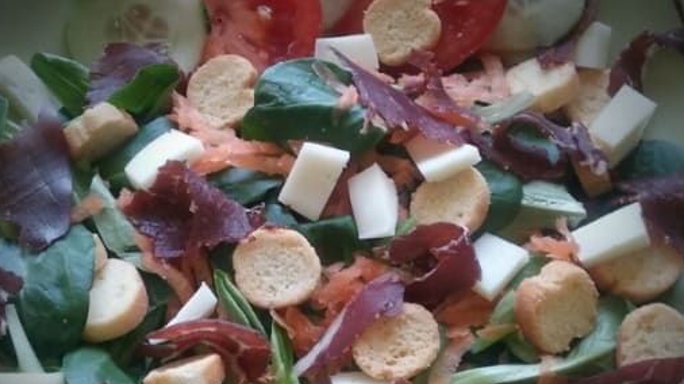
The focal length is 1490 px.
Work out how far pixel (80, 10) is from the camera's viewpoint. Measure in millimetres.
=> The depth is 440 millimetres.
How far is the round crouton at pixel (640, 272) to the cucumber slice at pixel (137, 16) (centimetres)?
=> That's roughly 16.4 centimetres.
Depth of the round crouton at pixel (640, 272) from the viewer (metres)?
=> Approximately 0.424 metres.
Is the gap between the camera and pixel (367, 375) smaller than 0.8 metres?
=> yes
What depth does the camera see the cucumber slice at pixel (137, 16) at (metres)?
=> Somewhere near 0.442 metres.
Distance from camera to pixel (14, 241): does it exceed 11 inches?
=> yes
